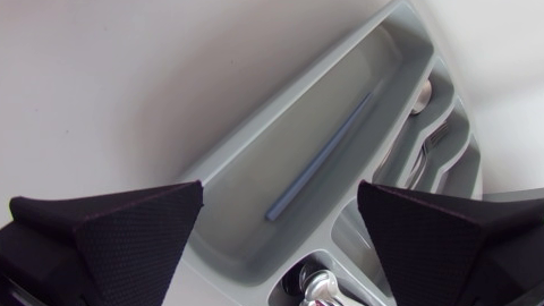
point-to-point distance the point at (96,71)–the point at (357,183) (inches): 8
point-to-point distance the point at (139,24)–the point at (218,129) (inches): 4
point-to-point distance the point at (146,172)–the point at (217,70) (inches): 4
camera-to-point at (218,129) distance (inches): 7
